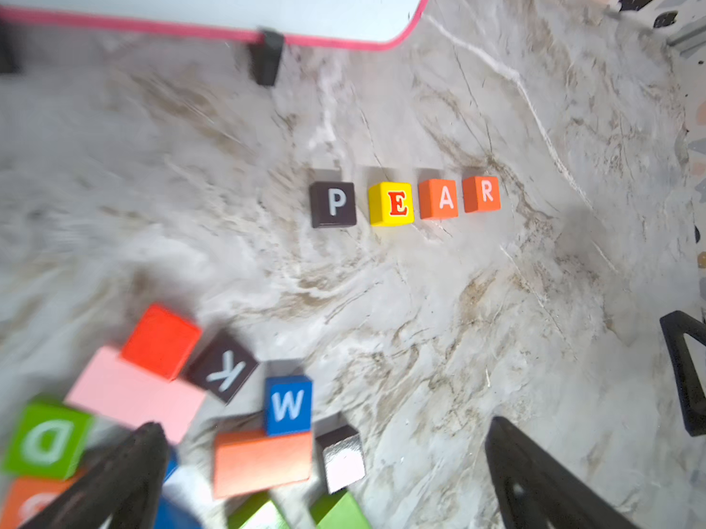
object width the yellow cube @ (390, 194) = 3.3 cm
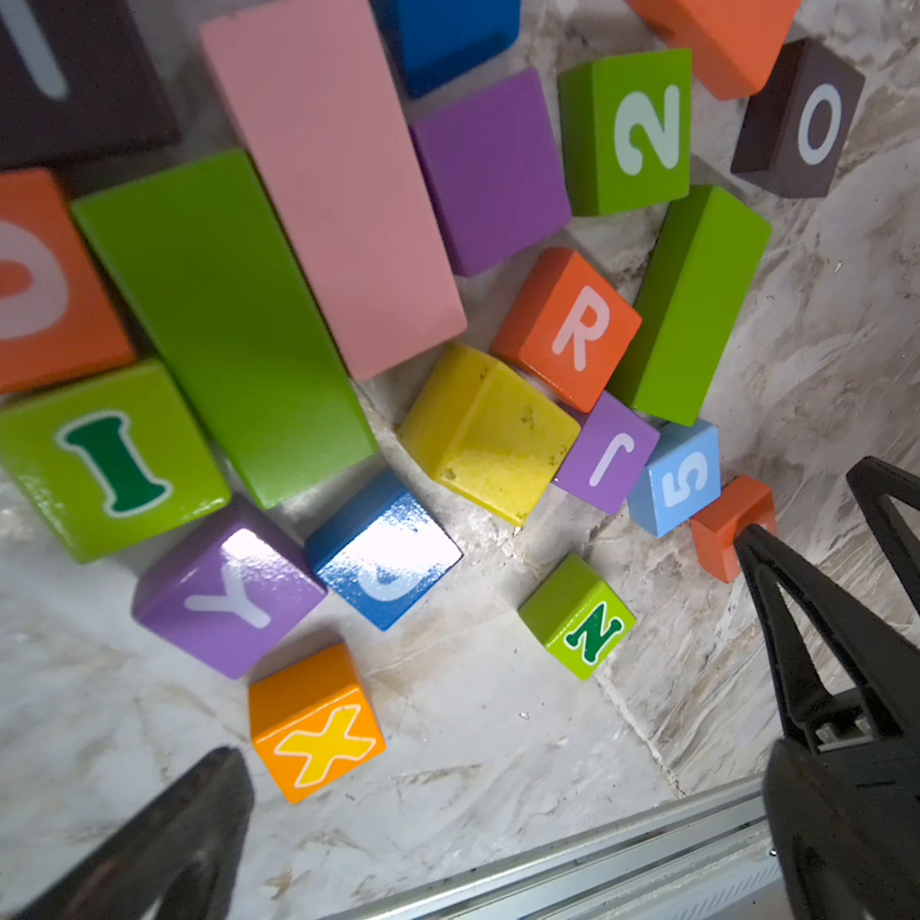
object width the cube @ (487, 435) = 3.8 cm
